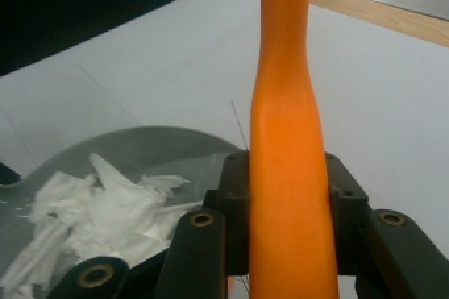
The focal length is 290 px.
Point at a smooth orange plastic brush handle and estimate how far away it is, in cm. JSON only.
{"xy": [294, 270], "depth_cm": 7.2}
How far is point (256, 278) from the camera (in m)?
0.07
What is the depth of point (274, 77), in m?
0.10
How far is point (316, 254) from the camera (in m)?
0.07
